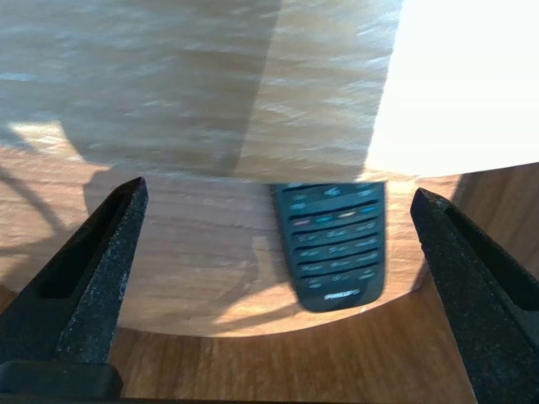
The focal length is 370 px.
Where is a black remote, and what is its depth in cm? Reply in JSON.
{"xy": [330, 214], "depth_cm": 16.1}
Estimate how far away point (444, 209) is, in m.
0.11
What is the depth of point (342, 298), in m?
0.18
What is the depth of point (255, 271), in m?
0.20
